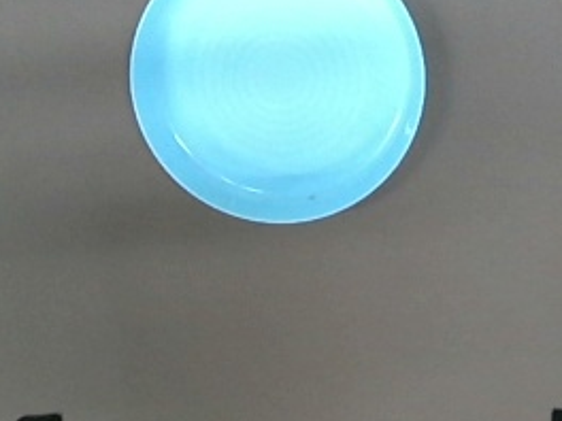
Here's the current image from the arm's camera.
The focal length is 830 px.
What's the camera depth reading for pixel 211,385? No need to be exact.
603 millimeters
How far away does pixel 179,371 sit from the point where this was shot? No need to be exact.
602 millimeters
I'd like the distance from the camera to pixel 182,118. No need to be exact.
542 millimeters
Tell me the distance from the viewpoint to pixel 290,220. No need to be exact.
541 millimeters
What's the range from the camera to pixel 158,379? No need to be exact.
606 millimeters
